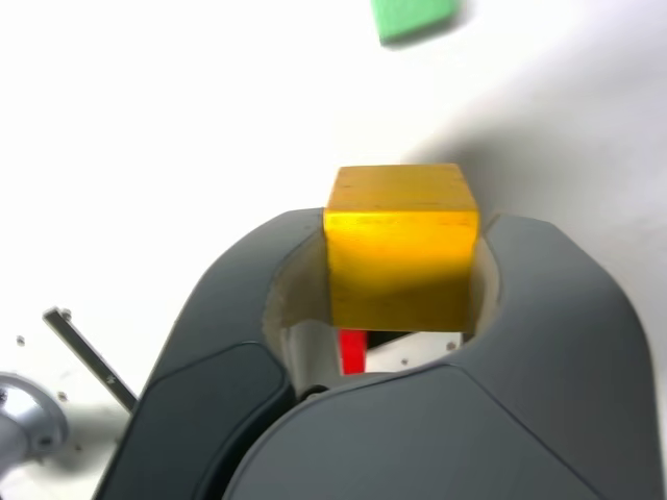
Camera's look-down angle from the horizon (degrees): 65
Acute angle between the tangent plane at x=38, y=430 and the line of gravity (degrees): 54
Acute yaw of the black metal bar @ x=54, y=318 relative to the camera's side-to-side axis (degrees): 60
